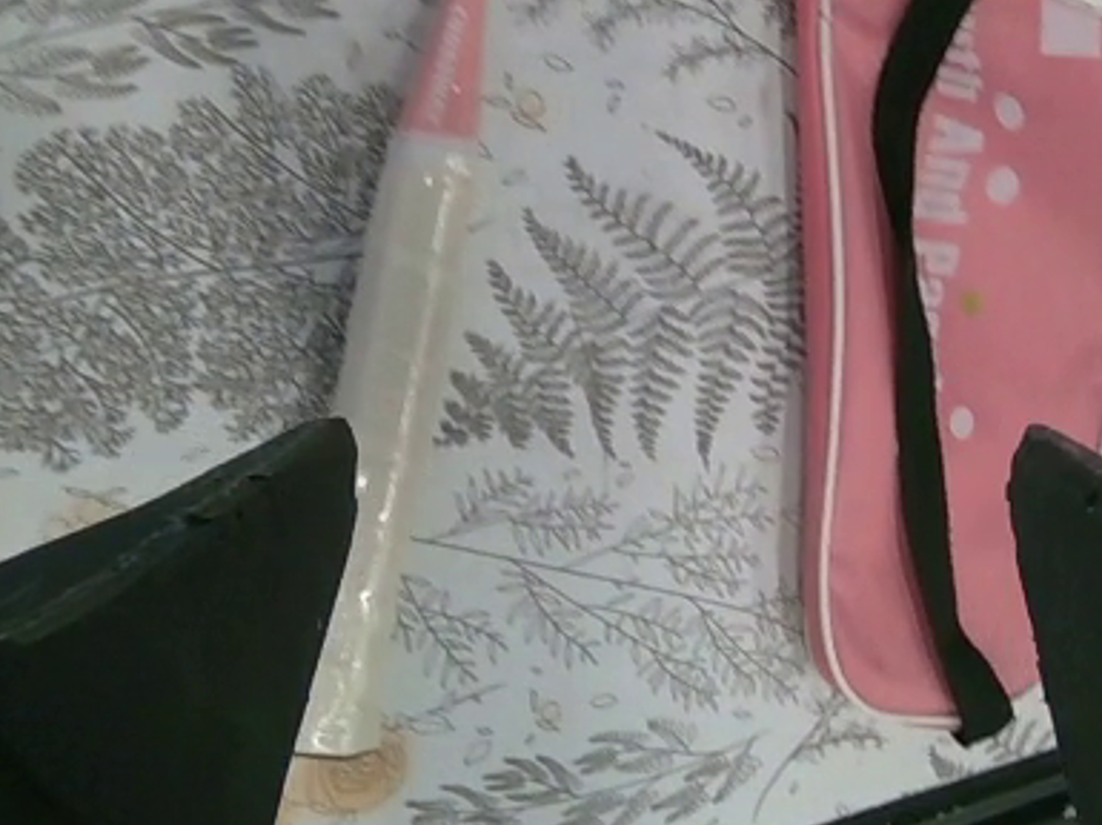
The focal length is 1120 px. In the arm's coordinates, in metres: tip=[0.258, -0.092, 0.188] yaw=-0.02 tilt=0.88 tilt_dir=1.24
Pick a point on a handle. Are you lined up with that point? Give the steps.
Handle: pixel (407, 285)
Spot straight below the gripper: (459, 340)
Error right in the image ≈ -0.016 m
Error up in the image ≈ 0.017 m
Image right, in the arm's axes = (cos(yaw), sin(yaw)) = (cos(-0.02), sin(-0.02)) = (1.000, -0.020)
Image up, in the arm's axes = (-sin(yaw), cos(yaw)) = (0.020, 1.000)
Move = error right × image right + error up × image up = -0.016 × (1.000, -0.020) + 0.017 × (0.020, 1.000) = (-0.016, 0.017) m
New position = tip + move = (0.258, -0.092) + (-0.016, 0.017) = (0.242, -0.075) m
Distance to move = √((-0.016)² + 0.017²) = 0.023 m
Lined up (within 0.02 m)? 0.023 ≥ 0.02, so no
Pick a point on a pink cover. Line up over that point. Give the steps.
Pink cover: pixel (1057, 113)
Spot straight below the gripper: (459, 340)
Error right in the image ≈ 0.192 m
Error up in the image ≈ 0.073 m
Image right, in the arm's axes = (cos(yaw), sin(yaw)) = (cos(-0.02), sin(-0.02)) = (1.000, -0.020)
Image up, in the arm's axes = (-sin(yaw), cos(yaw)) = (0.020, 1.000)
Move = error right × image right + error up × image up = 0.192 × (1.000, -0.020) + 0.073 × (0.020, 1.000) = (0.193, 0.069) m
New position = tip + move = (0.258, -0.092) + (0.193, 0.069) = (0.451, -0.023) m
Distance to move = √(0.193² + 0.069²) = 0.205 m
Lined up to begin with (within 0.02 m)? 0.205 ≥ 0.02, so no
